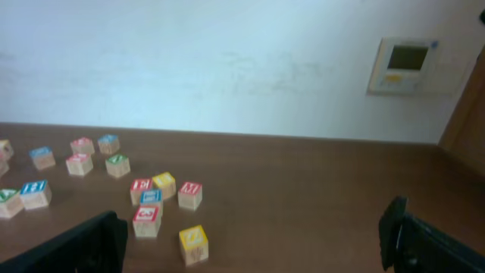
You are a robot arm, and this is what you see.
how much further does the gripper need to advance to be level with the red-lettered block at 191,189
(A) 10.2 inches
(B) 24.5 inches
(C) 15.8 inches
(A)
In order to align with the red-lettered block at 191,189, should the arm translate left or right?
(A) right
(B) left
(B)
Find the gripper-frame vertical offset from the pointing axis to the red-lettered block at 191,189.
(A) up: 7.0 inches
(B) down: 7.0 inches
(B)
